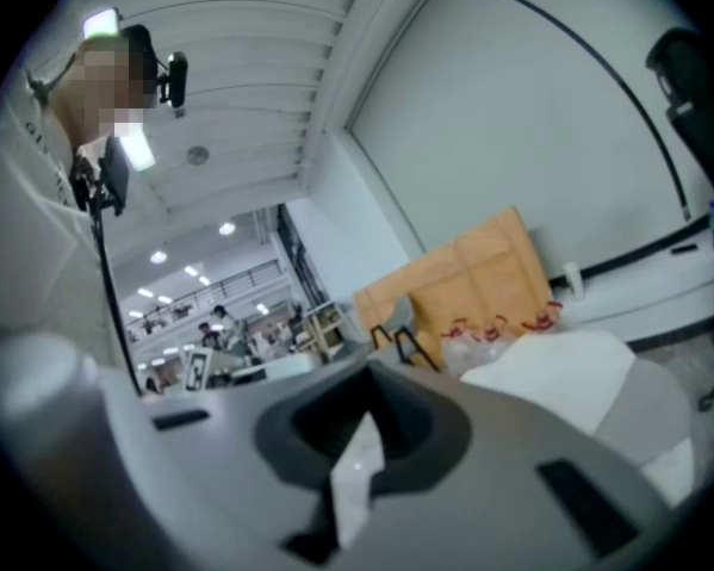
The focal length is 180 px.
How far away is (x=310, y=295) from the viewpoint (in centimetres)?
548.9

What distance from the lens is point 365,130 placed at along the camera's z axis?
1377 millimetres

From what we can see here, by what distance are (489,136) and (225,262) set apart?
7.598 metres

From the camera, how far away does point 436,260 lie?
44.05 inches

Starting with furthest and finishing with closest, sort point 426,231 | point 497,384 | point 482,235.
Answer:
point 426,231
point 482,235
point 497,384

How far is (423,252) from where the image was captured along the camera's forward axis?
1454 mm

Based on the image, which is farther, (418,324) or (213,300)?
(213,300)

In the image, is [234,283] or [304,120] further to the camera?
[234,283]

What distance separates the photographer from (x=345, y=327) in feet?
9.455

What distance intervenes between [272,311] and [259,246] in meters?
2.572

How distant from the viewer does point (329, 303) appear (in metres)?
2.364

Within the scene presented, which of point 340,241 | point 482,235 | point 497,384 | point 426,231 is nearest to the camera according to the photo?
point 497,384

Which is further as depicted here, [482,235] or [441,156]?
[441,156]

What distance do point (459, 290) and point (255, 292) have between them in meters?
6.545

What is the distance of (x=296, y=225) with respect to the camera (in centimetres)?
325.5

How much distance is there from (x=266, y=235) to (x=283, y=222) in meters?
1.353

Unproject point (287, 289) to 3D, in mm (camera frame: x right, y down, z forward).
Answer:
(-2557, 147, 6506)

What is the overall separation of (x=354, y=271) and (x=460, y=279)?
51.35 inches

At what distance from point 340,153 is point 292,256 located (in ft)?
14.838

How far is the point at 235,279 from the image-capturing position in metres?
5.872

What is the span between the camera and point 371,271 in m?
1.857

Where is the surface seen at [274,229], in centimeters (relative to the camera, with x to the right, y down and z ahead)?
(-307.8, -204.9, 625.4)

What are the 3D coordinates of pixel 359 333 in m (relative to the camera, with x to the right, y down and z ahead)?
(0.032, 0.690, 2.578)
